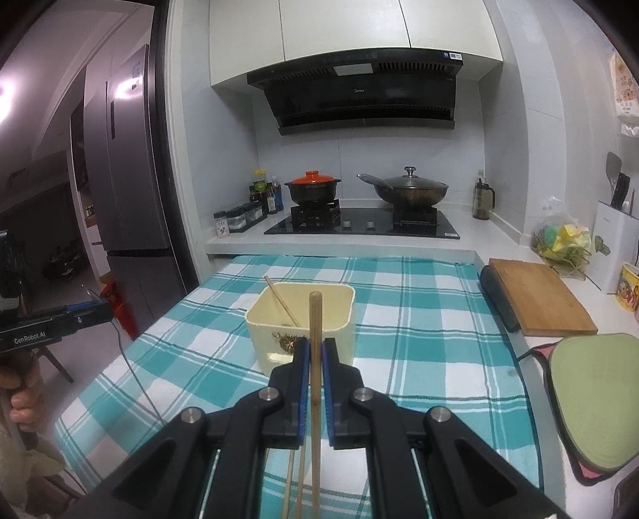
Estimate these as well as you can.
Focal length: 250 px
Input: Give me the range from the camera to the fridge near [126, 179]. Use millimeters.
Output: ~922 millimeters
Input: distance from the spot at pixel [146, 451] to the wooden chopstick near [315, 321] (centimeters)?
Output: ~9.7 centimeters
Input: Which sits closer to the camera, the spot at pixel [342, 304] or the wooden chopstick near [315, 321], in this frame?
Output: The wooden chopstick near [315, 321]
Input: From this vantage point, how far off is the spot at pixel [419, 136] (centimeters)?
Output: ~108.6 centimeters
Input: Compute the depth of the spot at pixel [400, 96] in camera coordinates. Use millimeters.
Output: ~901 millimeters
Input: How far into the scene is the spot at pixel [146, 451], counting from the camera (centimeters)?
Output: ~3.6 centimeters
